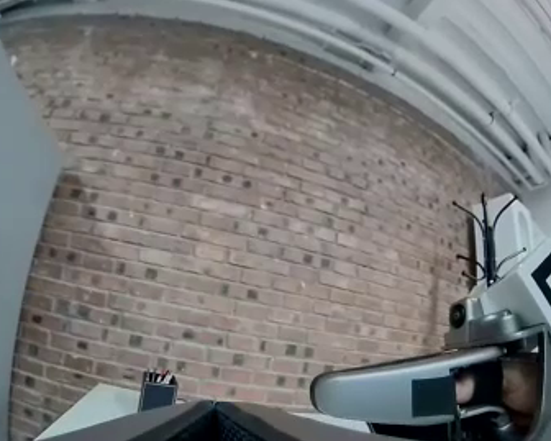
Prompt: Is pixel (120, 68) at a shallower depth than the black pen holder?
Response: No.

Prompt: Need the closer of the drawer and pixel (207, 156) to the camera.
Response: I can't see the drawer here.

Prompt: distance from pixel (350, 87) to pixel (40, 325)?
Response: Around 1.873 m, point to point.

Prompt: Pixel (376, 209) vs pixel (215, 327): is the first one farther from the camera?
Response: Yes.

